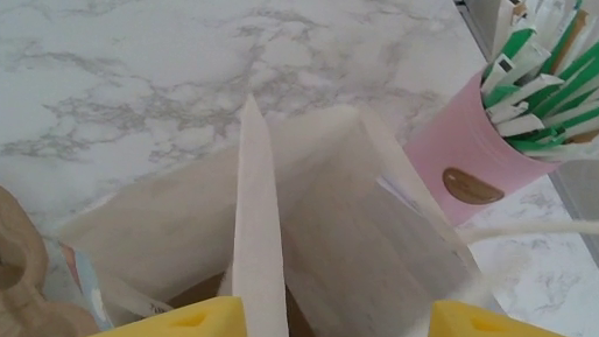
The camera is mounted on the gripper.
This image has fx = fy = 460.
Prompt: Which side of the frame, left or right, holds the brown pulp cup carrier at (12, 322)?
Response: left

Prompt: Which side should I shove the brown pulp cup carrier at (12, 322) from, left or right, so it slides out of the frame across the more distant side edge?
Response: left

